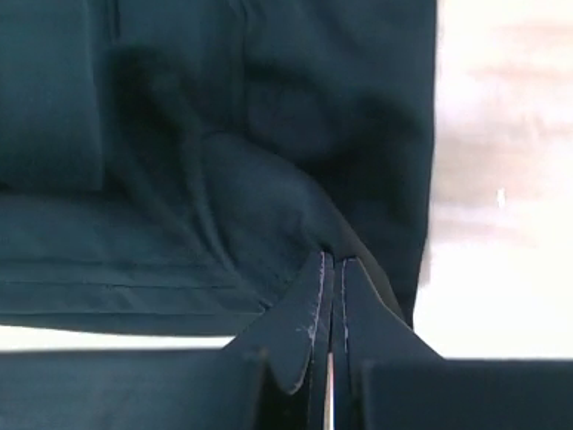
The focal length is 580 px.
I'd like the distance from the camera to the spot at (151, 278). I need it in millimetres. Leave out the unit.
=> 258
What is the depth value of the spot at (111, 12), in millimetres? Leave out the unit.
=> 274
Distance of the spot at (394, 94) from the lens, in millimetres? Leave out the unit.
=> 236
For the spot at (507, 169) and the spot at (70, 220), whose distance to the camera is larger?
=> spot at (70, 220)
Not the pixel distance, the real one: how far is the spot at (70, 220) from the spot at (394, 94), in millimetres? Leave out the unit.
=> 152
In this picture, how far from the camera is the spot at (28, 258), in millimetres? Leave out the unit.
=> 264
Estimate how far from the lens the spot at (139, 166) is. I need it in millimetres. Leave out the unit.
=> 260
